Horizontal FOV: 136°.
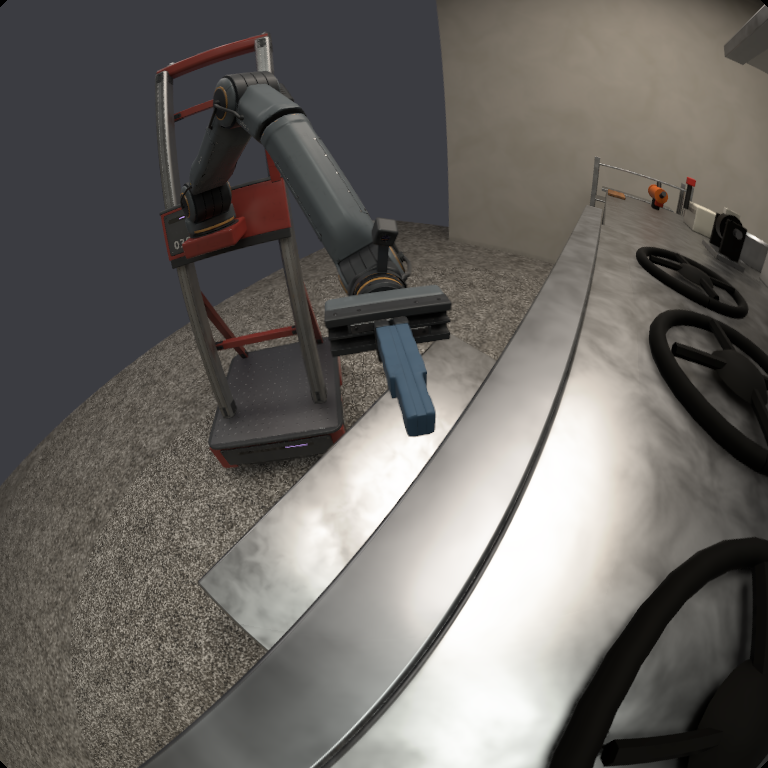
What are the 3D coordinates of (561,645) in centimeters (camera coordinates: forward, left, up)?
(11.3, -9.3, -13.7)

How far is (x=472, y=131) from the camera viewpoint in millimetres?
2170

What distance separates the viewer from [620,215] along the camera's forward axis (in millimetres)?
818

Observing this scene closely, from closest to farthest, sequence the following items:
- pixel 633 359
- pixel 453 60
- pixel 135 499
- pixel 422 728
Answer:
1. pixel 422 728
2. pixel 633 359
3. pixel 135 499
4. pixel 453 60

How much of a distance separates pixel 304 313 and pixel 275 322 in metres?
1.16

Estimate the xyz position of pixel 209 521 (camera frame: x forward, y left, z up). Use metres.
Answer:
(1.043, 0.669, -0.528)

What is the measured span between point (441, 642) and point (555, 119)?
3.03 meters

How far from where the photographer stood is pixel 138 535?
0.97 meters

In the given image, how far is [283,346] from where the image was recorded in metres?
1.51

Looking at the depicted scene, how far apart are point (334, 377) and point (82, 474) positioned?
5.141 ft

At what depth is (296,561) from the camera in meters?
0.65

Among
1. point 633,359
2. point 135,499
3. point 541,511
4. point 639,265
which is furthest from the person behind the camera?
point 135,499

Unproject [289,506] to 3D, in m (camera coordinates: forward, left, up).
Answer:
(0.734, 0.232, -0.301)

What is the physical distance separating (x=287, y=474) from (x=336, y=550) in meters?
0.58

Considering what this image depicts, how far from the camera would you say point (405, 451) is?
2.871ft

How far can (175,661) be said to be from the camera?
62.4 cm

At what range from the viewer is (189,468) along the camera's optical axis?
1.23 metres

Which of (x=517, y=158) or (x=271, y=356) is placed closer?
(x=271, y=356)

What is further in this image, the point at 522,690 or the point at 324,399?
the point at 324,399

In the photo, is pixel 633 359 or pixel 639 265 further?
pixel 639 265

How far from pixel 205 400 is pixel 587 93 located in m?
3.40

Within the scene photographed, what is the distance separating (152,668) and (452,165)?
3.83 metres

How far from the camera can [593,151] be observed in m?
1.69
